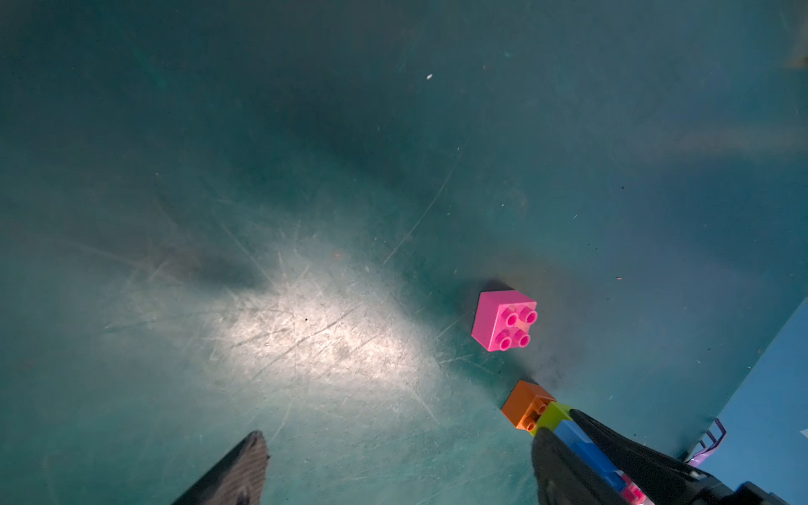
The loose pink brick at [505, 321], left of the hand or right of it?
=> right
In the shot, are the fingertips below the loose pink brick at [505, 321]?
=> yes
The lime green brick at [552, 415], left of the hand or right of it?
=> right
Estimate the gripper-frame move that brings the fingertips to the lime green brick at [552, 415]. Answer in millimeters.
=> 119 millimeters right, 109 millimeters down, 84 millimeters forward
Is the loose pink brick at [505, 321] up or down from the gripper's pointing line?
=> down
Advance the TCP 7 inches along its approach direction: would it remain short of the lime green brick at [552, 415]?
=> no
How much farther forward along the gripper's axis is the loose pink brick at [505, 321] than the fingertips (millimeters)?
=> roughly 79 millimeters
